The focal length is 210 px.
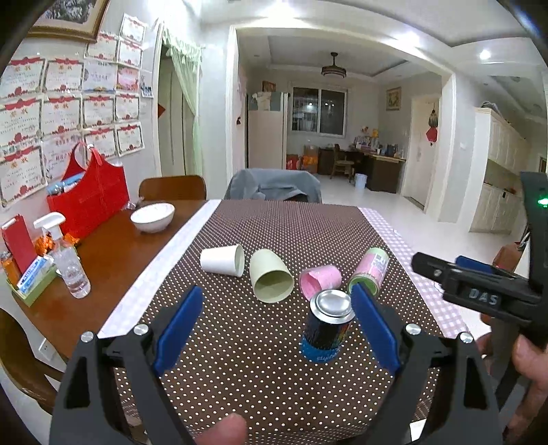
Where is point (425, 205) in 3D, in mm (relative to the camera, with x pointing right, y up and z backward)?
(2527, 413, -2886)

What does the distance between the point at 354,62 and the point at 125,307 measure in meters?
4.849

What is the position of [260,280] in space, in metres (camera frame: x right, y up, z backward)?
(-0.032, -0.107, -0.440)

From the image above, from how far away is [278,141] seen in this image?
3740 mm

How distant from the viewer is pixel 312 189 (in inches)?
43.90

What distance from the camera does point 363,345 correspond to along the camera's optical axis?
302 mm

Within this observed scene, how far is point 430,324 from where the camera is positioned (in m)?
0.316

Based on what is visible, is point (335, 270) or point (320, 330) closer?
point (320, 330)

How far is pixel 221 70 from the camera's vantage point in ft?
6.232

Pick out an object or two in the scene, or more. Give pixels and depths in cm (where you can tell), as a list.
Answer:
- spray bottle (68, 264)
- white bowl (152, 213): 69.8 cm
- red bag (87, 194)
- pink-and-green cup (369, 269): 39.2 cm
- table (290, 222): 73.3 cm
- pink cup (319, 280): 38.0 cm

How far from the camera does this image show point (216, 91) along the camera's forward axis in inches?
79.06

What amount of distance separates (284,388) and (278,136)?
3985mm

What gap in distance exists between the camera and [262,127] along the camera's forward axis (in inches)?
142.79

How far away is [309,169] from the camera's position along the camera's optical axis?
190.08 inches

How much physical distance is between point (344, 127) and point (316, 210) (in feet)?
15.509

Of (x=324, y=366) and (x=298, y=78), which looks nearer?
(x=324, y=366)

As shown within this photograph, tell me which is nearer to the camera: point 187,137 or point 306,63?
point 187,137

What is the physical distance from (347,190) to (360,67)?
111.87 inches
